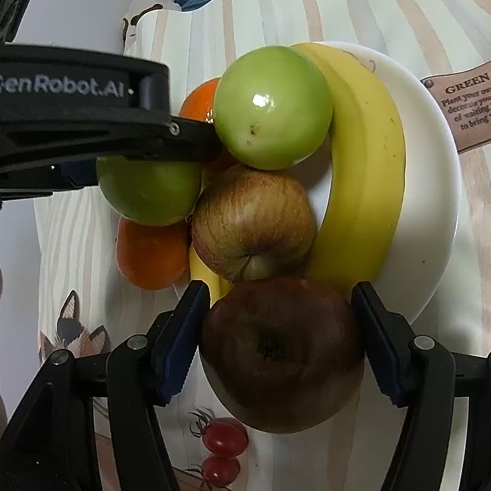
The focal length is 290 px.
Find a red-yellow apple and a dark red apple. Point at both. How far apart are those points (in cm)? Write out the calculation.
Red-yellow apple: at (254, 222), depth ≈ 11.8 cm
Dark red apple: at (282, 354), depth ≈ 8.2 cm
Offset across the image ≈ 4.2 cm
Depth offset = 11.8 − 8.2 = 3.6 cm
Distance = √(offset across the image² + depth offset²) = √(4.2² + 3.6²) = 5.5 cm
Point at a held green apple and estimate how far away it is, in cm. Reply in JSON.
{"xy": [148, 190], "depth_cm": 11.2}
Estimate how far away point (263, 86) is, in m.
0.099
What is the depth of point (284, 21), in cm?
20.5
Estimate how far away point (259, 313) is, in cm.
8.8
